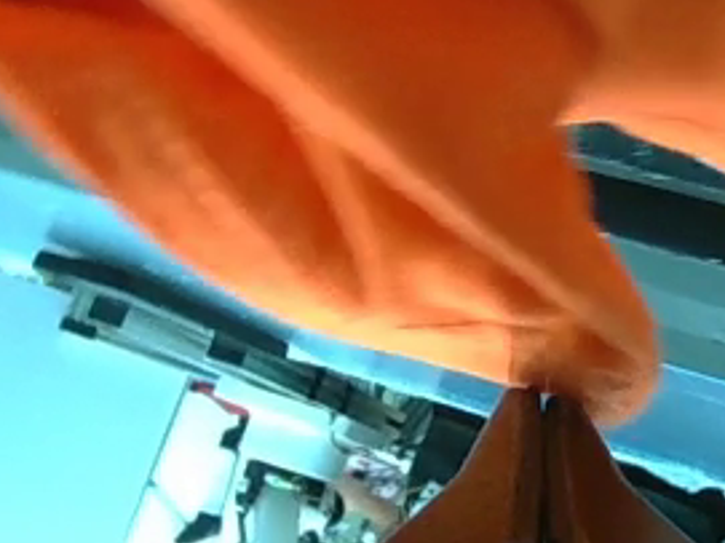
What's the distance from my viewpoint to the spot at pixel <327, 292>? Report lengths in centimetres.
around 12.9 centimetres
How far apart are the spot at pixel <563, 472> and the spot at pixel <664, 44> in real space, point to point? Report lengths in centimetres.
around 4.9 centimetres
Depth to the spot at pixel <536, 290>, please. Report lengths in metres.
around 0.116 metres
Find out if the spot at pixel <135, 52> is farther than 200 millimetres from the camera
no
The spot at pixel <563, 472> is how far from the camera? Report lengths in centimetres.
around 10.8 centimetres
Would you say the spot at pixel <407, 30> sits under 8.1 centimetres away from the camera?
no
